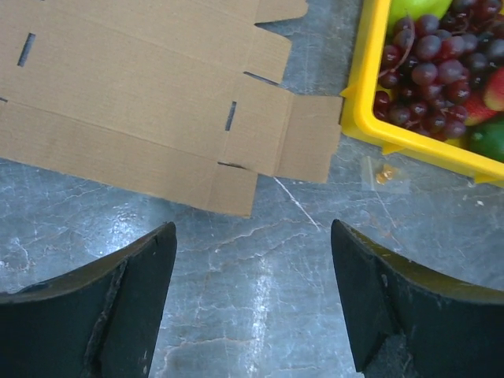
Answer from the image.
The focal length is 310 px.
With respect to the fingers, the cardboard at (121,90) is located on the left.
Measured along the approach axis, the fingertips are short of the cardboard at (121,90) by 16 cm.
